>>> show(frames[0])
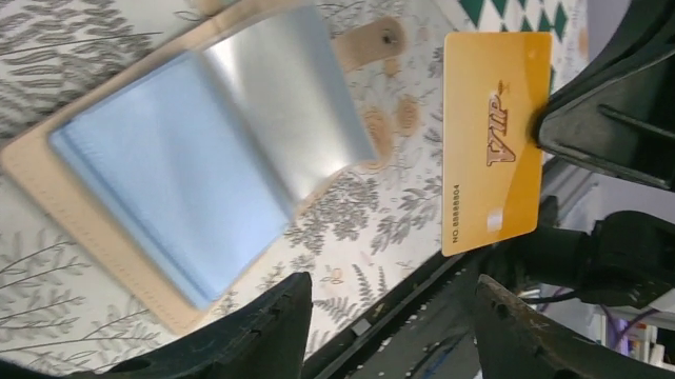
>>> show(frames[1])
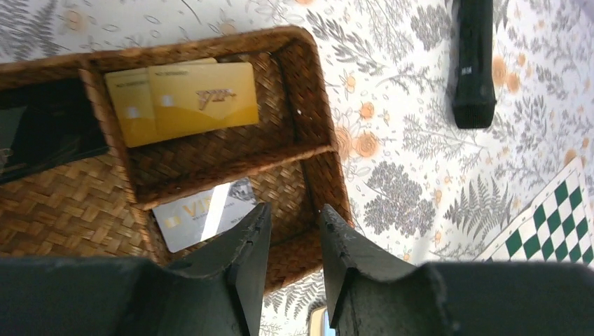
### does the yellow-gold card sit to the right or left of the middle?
Left

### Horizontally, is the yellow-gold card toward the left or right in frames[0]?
Right

